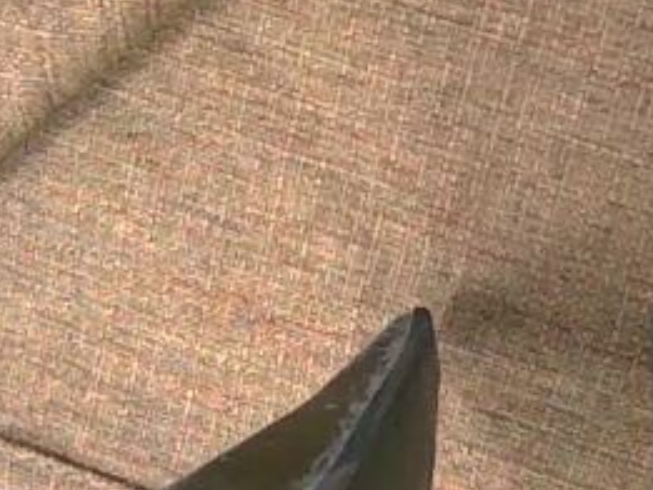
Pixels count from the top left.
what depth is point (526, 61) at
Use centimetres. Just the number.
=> 14.4
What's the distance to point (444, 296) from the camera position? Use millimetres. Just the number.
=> 158
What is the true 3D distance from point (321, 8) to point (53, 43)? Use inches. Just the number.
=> 1.7
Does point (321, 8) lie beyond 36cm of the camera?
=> no
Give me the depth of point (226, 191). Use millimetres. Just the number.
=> 169
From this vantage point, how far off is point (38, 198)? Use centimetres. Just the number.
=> 18.3
